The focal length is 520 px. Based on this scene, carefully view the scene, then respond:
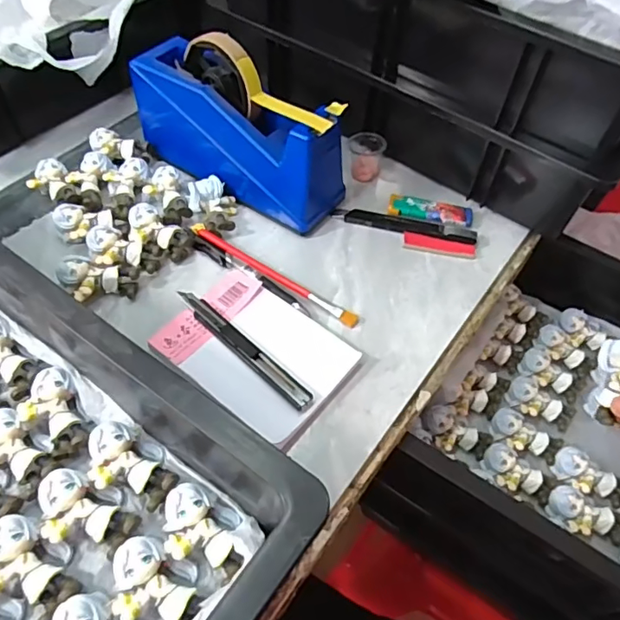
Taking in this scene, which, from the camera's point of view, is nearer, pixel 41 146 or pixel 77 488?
pixel 77 488

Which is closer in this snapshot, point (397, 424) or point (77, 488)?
point (77, 488)

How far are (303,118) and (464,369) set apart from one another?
284mm

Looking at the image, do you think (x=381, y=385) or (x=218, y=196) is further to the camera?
(x=218, y=196)

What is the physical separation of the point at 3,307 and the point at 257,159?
0.754ft

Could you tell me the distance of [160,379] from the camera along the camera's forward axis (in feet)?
0.907

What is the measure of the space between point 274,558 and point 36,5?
1.781 ft

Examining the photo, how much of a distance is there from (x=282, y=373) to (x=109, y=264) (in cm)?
17.1

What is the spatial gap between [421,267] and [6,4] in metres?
0.478

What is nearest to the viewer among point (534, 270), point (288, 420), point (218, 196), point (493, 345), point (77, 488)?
point (77, 488)

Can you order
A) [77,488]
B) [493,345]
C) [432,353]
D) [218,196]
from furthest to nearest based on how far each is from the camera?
[493,345] → [218,196] → [432,353] → [77,488]

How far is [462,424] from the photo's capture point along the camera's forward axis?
0.502 m

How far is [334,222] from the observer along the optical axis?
19.36 inches

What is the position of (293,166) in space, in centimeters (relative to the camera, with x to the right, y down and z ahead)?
(-1.4, -11.8, 43.1)

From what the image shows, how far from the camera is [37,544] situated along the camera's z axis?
29.9 cm

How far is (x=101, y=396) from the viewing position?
35.2 cm

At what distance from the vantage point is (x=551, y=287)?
60.1 centimetres

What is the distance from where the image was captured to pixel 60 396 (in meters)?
0.344

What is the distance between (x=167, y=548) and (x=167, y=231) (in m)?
0.257

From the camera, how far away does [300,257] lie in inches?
18.21

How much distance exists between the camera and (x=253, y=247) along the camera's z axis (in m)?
0.466

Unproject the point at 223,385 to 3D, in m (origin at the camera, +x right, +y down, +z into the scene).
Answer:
(-0.061, 0.054, 0.372)

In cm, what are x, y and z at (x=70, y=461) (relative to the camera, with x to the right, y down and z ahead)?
(-15.2, 9.7, 33.3)
